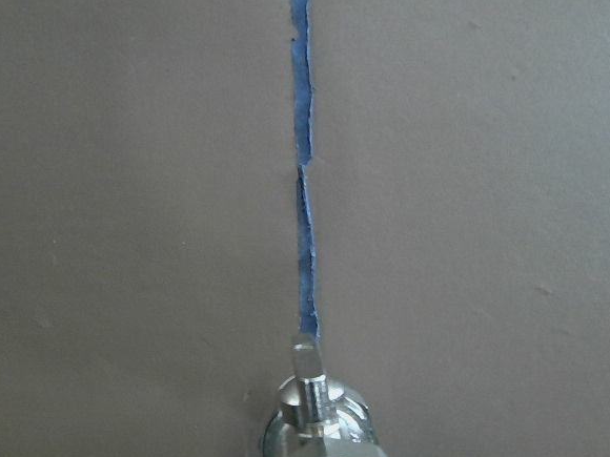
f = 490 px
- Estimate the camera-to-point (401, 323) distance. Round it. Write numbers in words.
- Twenty-two centimetres.
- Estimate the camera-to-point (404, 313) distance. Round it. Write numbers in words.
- Twenty-two centimetres.
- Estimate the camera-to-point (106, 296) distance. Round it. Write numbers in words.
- Twenty-one centimetres.
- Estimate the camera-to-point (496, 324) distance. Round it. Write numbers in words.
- Twenty-two centimetres.
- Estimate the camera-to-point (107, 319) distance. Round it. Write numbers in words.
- Twenty-one centimetres.
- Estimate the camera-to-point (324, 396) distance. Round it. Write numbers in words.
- Seventeen centimetres.
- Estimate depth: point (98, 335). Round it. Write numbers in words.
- Twenty-one centimetres.
